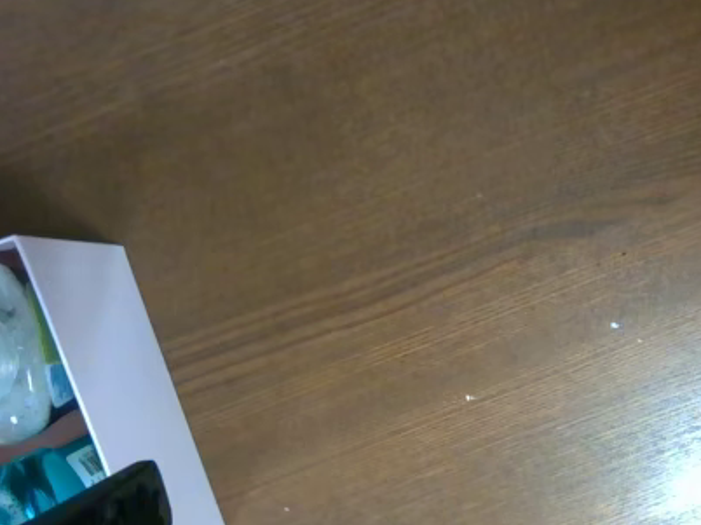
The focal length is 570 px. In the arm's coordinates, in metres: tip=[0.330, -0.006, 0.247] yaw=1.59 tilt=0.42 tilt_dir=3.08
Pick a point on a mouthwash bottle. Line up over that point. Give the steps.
Mouthwash bottle: at (14, 490)
Where the gripper would land: (424, 339)
Gap right in the picture ≈ -0.171 m
Gap up in the picture ≈ -0.053 m
Picture right, in the arm's axes = (cos(yaw), sin(yaw)) = (cos(1.59), sin(1.59)) = (-0.019, 1.000)
Picture up, in the arm's axes = (-sin(yaw), cos(yaw)) = (-1.000, -0.019)
Move = gap right × picture right + gap up × picture up = -0.171 × (-0.019, 1.000) + (-0.053) × (-1.000, -0.019) = (0.056, -0.170) m
Goal = tip + move = (0.330, -0.006) + (0.056, -0.170) = (0.386, -0.176) m
Length of the move = √(0.056² + (-0.170)²) = 0.179 m
Lined up already (within 0.02 m)? 0.179 ≥ 0.02, so no
